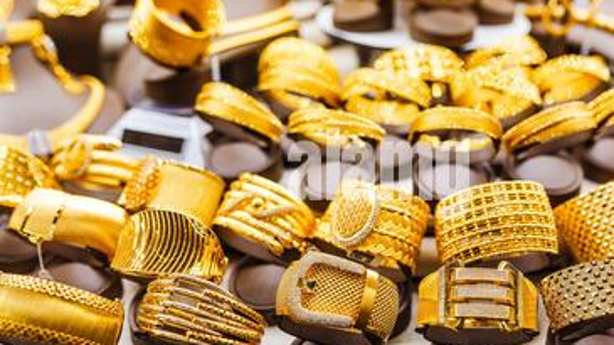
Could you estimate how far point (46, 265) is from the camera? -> Somewhere near 0.687 meters.
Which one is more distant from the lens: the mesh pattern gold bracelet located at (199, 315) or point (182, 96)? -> Point (182, 96).
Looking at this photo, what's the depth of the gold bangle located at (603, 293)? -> Looks like 0.606 meters.
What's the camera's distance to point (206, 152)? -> Roughly 0.766 meters from the viewpoint.
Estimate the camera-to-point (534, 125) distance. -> 0.712 meters from the camera.
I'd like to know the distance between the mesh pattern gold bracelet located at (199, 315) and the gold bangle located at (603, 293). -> Around 0.212 meters, point to point.
